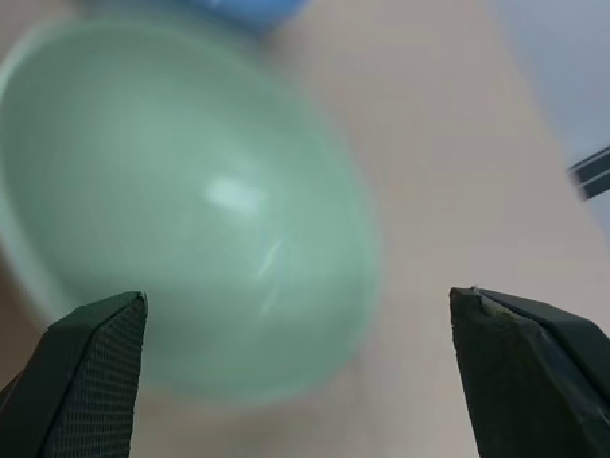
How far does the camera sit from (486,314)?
89 millimetres

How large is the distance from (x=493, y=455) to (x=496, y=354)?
1.6cm

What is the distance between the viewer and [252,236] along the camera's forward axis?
0.239 metres

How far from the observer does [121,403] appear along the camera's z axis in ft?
0.268

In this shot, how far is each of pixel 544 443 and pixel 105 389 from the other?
2.37 inches

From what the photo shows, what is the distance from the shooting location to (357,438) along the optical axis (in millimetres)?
236

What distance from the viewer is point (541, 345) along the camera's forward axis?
2.91 inches

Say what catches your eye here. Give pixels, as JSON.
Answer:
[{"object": "green bowl", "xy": [177, 197]}]

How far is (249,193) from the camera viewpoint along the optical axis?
24.2 cm

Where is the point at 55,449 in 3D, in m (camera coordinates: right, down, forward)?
(-0.029, 0.025, 0.057)

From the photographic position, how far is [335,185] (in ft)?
0.794

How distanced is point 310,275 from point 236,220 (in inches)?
1.63

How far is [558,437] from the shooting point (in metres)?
0.068

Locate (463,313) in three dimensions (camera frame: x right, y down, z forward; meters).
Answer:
(0.028, 0.015, 0.098)
